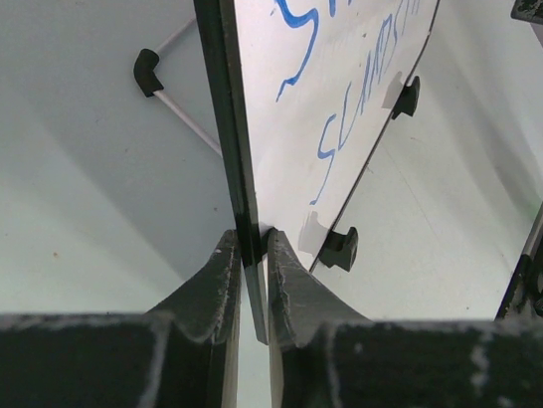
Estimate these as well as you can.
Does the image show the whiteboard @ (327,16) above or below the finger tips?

The whiteboard @ (327,16) appears above the finger tips in the image.

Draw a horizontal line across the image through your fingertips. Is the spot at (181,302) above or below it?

In the image, the spot at (181,302) is below the fingertips.

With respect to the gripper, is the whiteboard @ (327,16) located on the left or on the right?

It's right for the whiteboard @ (327,16).

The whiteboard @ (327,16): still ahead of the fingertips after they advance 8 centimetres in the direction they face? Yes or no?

No.

